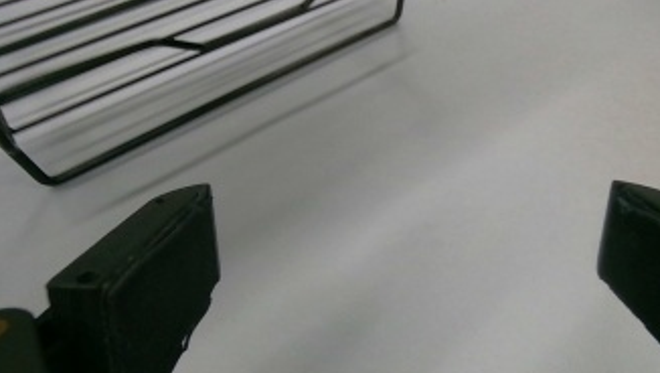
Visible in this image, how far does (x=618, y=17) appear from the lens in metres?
0.256

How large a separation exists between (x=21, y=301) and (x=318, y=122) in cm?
13.6

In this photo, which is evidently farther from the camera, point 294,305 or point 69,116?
point 69,116

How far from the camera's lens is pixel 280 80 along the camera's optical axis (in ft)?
0.755

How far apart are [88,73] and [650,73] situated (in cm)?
30.2

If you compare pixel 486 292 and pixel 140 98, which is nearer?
pixel 486 292

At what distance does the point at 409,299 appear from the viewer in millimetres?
160

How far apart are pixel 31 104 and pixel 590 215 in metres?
0.265

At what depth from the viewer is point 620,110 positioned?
0.691ft

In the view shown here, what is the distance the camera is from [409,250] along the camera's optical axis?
17.1 cm

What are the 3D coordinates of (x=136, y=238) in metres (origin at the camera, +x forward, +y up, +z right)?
(0.071, -0.008, -0.030)

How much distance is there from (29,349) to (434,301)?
0.130 m

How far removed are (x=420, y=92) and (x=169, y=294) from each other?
0.585ft

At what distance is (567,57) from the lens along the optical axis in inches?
9.25

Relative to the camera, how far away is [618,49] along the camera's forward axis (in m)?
0.238

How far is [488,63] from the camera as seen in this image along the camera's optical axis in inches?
9.20

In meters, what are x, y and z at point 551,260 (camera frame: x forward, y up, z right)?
(0.166, -0.029, 0.087)

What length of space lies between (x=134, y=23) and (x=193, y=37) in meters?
0.039

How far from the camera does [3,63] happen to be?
0.244 meters

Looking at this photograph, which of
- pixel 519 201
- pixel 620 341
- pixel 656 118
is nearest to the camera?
pixel 620 341

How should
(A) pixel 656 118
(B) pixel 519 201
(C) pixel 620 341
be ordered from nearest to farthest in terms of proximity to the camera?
(C) pixel 620 341
(B) pixel 519 201
(A) pixel 656 118

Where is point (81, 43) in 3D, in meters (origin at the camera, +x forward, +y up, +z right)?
(0.253, 0.080, -0.138)
